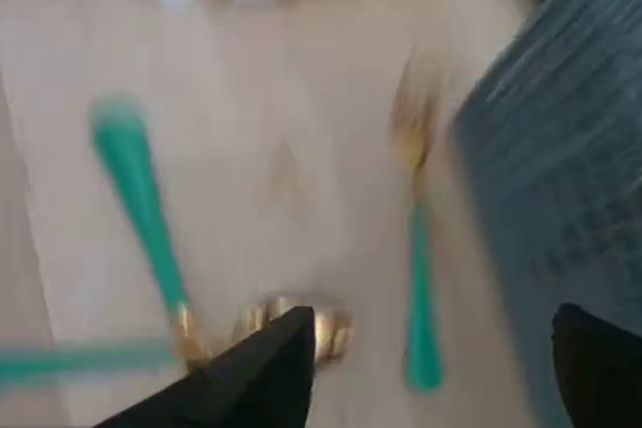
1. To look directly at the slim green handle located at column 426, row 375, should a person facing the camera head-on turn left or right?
left
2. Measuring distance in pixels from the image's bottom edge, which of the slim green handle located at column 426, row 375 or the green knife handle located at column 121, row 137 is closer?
the slim green handle
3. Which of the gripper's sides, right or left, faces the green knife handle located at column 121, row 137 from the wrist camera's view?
left
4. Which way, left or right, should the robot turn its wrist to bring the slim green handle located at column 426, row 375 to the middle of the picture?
right
